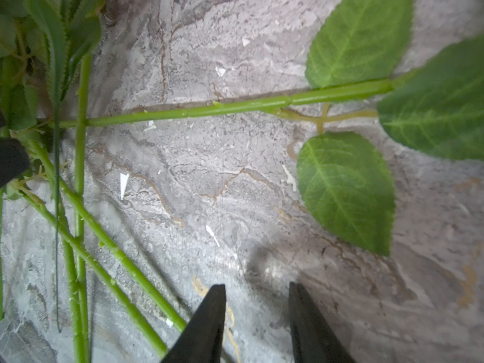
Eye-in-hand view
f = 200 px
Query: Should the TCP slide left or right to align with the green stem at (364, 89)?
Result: right
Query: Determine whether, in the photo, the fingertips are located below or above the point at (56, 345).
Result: above
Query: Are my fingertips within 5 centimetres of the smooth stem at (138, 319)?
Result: no
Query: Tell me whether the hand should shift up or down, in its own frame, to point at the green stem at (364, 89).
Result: up
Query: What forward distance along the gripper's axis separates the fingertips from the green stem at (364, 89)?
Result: approximately 0.9 inches
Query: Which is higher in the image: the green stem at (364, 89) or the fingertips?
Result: the green stem at (364, 89)
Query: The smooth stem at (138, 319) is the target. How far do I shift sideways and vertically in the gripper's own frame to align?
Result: left 3.0 inches and down 1.6 inches
